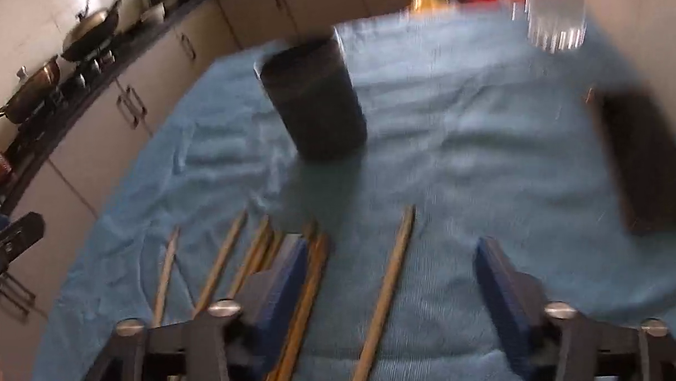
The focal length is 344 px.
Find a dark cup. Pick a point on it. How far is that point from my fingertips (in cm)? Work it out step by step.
Where the fingertips would meet: pixel (393, 247), depth: about 12.9 cm
Dark cup: pixel (314, 106), depth: about 28.9 cm
Forward = object depth - fingertip depth = 28.9 - 12.9 = 16.0 cm
Right of the fingertips: about -6.6 cm
Down from the fingertips: about -7.6 cm
Distance = sqrt(forward^2 + right^2 + down^2) = sqrt(16.0^2 + (-6.6)^2 + (-7.6)^2) = 18.9 cm
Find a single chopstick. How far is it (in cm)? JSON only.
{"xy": [383, 301], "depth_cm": 21.4}
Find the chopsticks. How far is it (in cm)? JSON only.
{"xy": [257, 254], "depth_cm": 26.3}
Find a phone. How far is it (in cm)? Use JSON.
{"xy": [652, 163], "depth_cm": 22.3}
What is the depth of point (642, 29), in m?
0.44
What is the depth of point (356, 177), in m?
0.31
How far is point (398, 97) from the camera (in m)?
0.39
